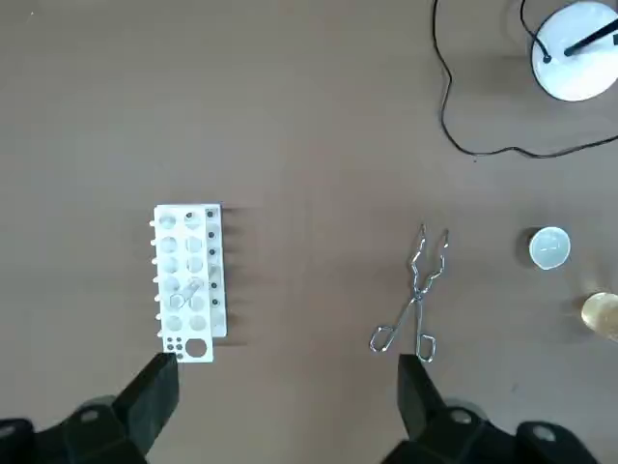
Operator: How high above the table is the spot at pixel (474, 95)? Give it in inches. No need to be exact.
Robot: 0 in
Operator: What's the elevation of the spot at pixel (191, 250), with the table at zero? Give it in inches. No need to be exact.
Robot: 4 in
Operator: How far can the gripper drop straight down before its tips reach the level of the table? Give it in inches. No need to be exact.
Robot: 18 in
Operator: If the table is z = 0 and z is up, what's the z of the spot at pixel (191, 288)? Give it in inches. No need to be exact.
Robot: 4 in
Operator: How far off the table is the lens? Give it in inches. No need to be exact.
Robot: 24 in
